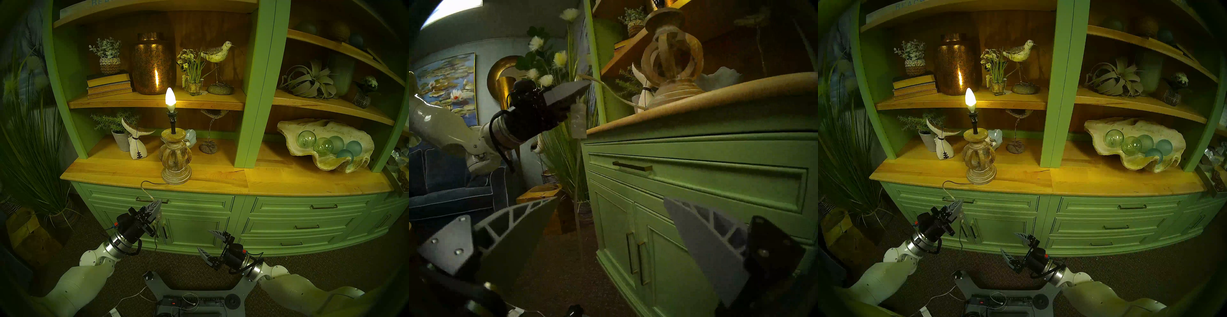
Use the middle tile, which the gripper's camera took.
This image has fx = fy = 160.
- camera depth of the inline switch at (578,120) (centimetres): 27
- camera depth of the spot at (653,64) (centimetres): 33
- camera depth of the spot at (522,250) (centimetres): 7
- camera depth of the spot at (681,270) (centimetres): 32
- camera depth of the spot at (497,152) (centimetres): 30
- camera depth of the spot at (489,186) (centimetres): 119
